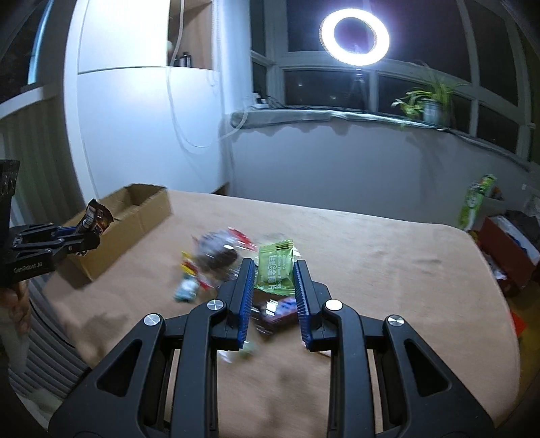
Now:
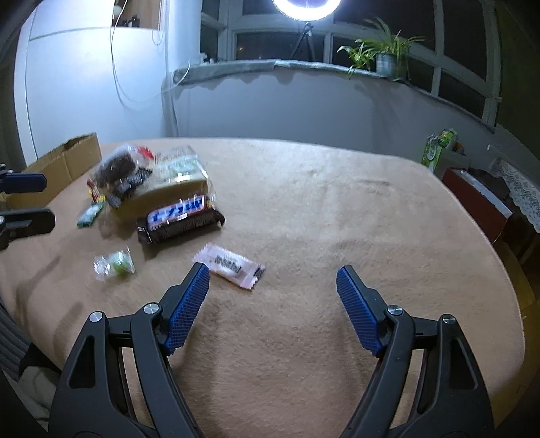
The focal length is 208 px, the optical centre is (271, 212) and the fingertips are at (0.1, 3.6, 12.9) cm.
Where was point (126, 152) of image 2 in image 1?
[229, 244]
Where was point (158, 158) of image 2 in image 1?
[258, 248]
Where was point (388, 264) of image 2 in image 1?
[432, 339]
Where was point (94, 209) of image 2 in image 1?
[191, 284]
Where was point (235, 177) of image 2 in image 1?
[317, 259]
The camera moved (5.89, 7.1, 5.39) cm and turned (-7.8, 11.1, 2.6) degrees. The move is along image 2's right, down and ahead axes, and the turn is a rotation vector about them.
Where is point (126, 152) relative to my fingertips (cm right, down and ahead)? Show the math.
In image 1: (229, 244)
Lens distortion: too large to triangulate
Depth ≈ 17.3 cm
Right of the camera ≈ -15.3 cm
Down from the camera ≈ -6.4 cm
Offset = (right, down, depth) - fingertips = (-15.3, -6.4, 17.3) - (0.1, 3.6, 12.9) = (-15.4, -10.0, 4.4) cm
Is that point where the fingertips would close? no
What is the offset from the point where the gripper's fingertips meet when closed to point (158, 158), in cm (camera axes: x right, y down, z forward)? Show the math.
In image 1: (258, 248)
Lens distortion: too large to triangulate
Depth ≈ 20.0 cm
Right of the camera ≈ -12.4 cm
Down from the camera ≈ -6.0 cm
Offset = (right, down, depth) - fingertips = (-12.4, -6.0, 20.0) - (0.1, 3.6, 12.9) = (-12.5, -9.6, 7.1) cm
Is that point where the fingertips would close? no
